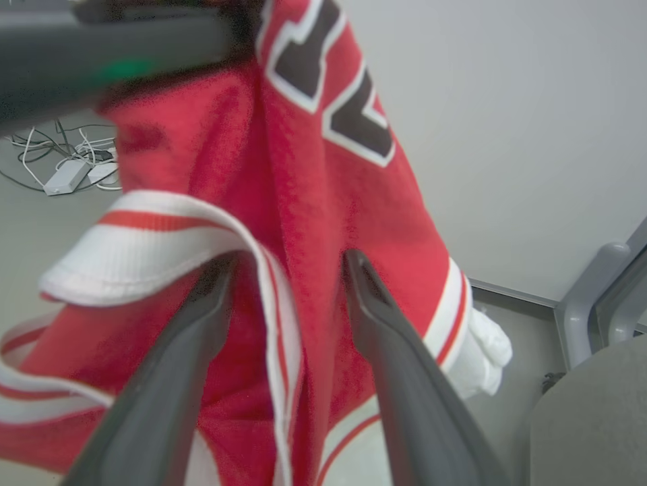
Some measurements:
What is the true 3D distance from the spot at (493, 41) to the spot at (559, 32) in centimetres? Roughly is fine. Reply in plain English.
Roughly 7 cm in a straight line.
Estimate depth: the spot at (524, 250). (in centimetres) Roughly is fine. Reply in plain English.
I'd estimate 63 cm.
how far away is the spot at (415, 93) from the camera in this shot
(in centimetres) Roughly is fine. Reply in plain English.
52 cm.
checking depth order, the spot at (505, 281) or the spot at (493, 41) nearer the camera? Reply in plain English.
Looks like the spot at (493, 41).
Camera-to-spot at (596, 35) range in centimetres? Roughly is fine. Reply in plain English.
Maybe 41 cm.
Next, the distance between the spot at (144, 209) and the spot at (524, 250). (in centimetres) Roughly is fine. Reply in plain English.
approx 69 cm
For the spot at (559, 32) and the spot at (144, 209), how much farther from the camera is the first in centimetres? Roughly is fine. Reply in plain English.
That's about 35 cm.
